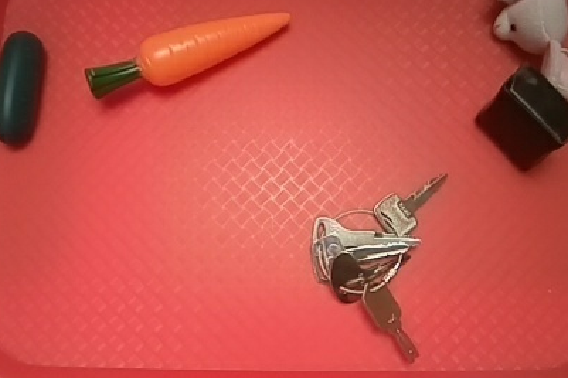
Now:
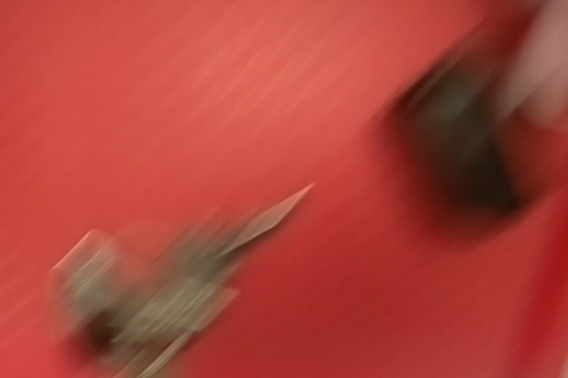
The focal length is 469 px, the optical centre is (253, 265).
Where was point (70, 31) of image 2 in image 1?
[308, 104]
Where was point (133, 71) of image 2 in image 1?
[348, 121]
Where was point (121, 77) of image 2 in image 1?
[341, 125]
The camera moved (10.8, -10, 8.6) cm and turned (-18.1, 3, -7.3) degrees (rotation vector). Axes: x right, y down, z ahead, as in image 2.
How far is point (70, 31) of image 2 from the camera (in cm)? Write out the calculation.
Match in image 1: (308, 104)
Lens distortion: too large to triangulate
Depth: about 17.0 cm
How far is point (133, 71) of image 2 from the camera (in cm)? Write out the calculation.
Match in image 1: (348, 121)
Lens distortion: small
With the camera's turn undone = (348, 121) rotated by (18.1, -3, 7.3) degrees = (366, -47)
Parallax in x = 366 - 133 = 233 px
Pixels from centre = 366 - 253 = 113 px
Depth = (focal length * move right - pixels from centre * move ahead) / parallax = (469 * 10.8 - 113 * 8.6) / 233 = (5065.2 - 971.8) / 233 = 4093.4 / 233 = 17.6 cm
